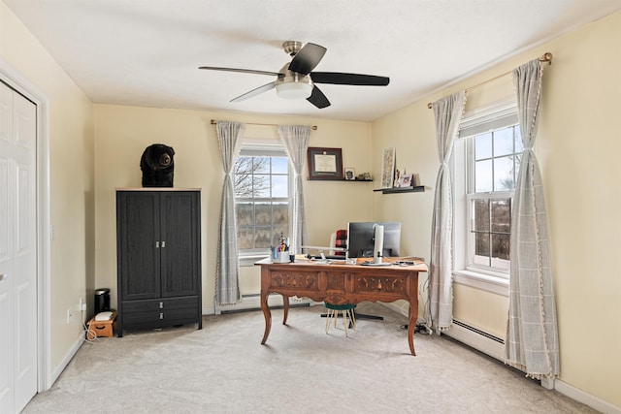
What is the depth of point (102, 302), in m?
4.230
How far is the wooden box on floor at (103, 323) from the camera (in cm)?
389.1
